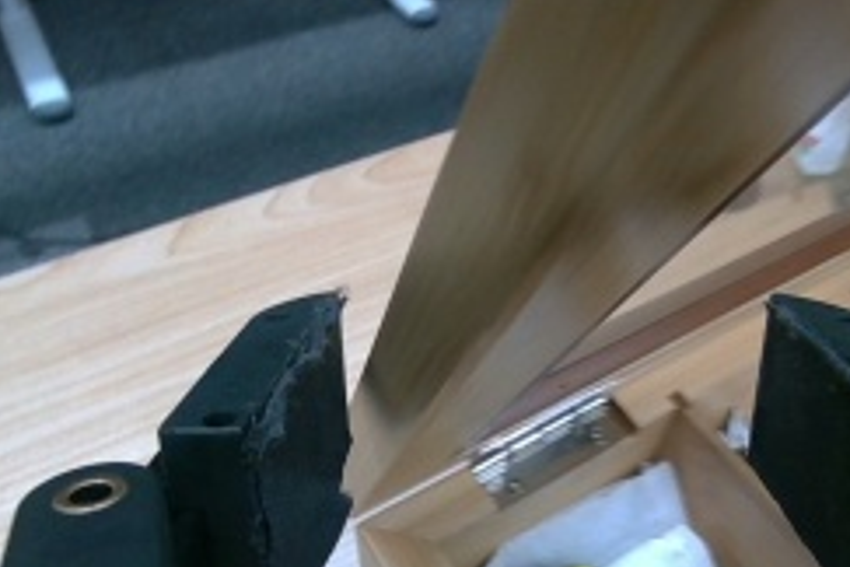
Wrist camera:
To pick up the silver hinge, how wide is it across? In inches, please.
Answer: 0.5 inches
